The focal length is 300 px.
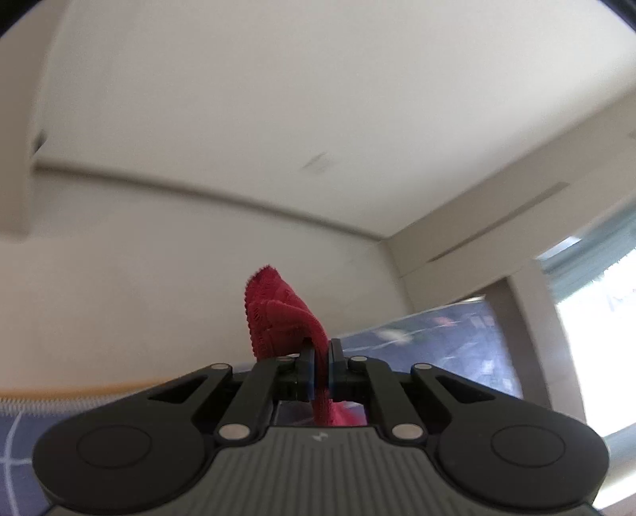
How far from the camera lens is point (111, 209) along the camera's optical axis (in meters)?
0.60

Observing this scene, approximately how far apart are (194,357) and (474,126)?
1.31 meters

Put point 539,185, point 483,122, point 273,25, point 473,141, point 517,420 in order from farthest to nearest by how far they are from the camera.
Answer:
point 539,185 → point 473,141 → point 483,122 → point 273,25 → point 517,420

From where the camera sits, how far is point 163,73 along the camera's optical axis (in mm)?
479

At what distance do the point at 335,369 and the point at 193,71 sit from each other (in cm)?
71.6

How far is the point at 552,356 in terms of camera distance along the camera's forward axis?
3.940 feet

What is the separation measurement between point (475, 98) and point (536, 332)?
4.017 feet

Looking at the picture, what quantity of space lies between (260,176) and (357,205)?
56.3 cm

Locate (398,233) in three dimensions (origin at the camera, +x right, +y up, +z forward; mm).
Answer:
(483, 258, 1793)

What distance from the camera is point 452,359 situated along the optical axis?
494 millimetres

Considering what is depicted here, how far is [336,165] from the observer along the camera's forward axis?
104.7 cm

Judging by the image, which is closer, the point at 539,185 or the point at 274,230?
the point at 274,230

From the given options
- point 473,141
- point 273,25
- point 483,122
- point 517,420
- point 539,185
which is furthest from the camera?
point 539,185

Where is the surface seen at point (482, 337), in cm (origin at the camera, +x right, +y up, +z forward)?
(48.8, -18.9, 78.8)

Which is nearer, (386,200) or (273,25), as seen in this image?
(273,25)

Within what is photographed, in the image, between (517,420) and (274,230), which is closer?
(517,420)

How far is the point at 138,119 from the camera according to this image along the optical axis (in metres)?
0.56

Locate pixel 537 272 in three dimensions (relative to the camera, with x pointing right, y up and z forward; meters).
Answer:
(1.172, 0.015, 1.292)

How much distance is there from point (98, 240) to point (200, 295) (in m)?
0.30

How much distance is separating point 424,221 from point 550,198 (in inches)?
31.49

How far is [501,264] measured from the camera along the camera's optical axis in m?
1.41

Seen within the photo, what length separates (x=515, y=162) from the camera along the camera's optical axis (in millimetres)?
1345

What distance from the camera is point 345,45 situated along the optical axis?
574 mm
